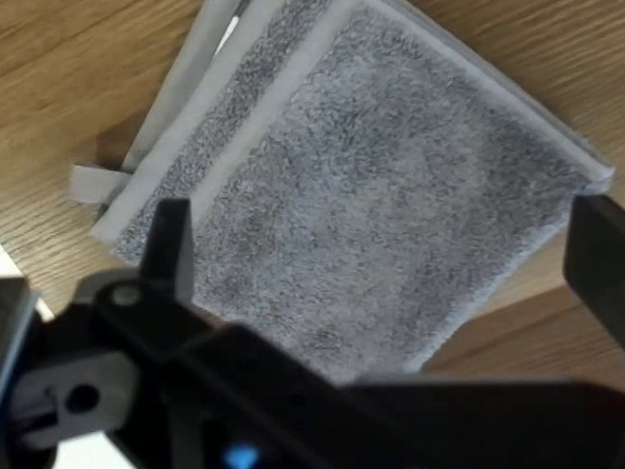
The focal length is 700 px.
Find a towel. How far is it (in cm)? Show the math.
Location: (370, 164)
Endpoints: (207, 64), (473, 314)
Size in pixels = √((473 - 207)² + (314 - 64)²) = 365 px
True size ≈ 16.2 cm
Distance from the camera = focal length × true size / size in pixels = 700 × 16.2 / 365 = 31.1 cm
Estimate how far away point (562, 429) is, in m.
0.087
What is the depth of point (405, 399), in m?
0.092
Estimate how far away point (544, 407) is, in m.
0.091
